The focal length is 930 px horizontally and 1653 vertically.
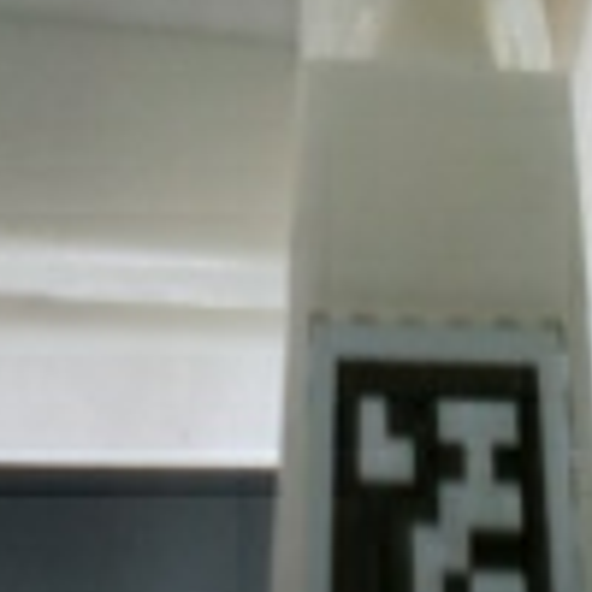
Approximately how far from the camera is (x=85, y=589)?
0.756 ft

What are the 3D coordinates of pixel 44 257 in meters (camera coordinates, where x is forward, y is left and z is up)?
(0.136, 0.035, 0.003)

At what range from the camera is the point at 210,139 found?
14.4 cm

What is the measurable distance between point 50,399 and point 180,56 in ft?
0.117

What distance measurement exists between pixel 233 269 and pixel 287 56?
0.085 feet

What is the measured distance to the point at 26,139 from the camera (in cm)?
14.1

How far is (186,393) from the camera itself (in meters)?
0.148

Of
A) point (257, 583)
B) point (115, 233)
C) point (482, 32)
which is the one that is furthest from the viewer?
point (257, 583)

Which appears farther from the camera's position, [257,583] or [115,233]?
[257,583]

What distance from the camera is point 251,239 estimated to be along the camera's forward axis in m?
0.138

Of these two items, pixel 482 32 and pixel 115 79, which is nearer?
pixel 482 32

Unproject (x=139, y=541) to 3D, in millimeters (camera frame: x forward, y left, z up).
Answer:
(221, 36, -32)

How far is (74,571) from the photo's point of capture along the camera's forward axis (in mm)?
227

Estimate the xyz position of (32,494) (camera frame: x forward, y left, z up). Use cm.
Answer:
(21.2, 5.7, -2.4)

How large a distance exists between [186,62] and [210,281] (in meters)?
0.023

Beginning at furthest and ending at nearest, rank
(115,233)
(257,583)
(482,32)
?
(257,583), (115,233), (482,32)

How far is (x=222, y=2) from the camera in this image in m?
0.149

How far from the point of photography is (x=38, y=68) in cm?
14.7

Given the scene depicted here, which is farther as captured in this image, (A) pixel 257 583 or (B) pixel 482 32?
(A) pixel 257 583

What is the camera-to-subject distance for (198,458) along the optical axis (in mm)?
154
